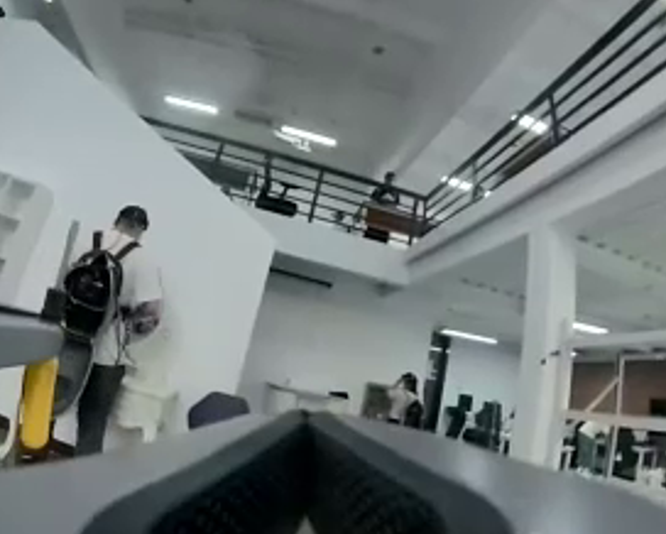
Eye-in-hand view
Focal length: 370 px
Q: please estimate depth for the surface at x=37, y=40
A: 2.707 m
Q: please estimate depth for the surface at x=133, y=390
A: 2.068 m
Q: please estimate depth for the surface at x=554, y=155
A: 2.232 m
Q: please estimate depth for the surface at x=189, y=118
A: 7.533 m
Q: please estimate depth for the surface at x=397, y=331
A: 6.067 m
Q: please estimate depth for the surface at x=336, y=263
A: 4.532 m
